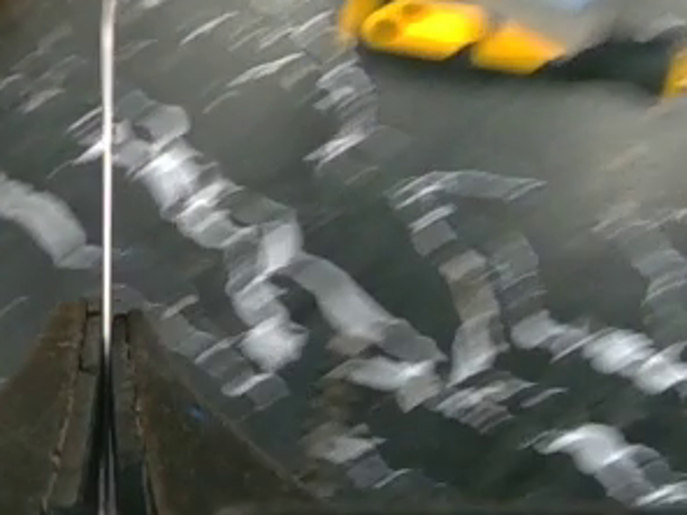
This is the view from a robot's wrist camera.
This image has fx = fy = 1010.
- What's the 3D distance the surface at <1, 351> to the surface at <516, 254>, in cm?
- 18.7 centimeters.
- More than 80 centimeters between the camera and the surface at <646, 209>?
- No.
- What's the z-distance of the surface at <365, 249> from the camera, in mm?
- 354 millimeters.
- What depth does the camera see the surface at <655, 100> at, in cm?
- 34.2 centimeters.
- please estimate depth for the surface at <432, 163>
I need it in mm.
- 347 millimeters.
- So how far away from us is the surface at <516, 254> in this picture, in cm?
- 35.3 centimeters.
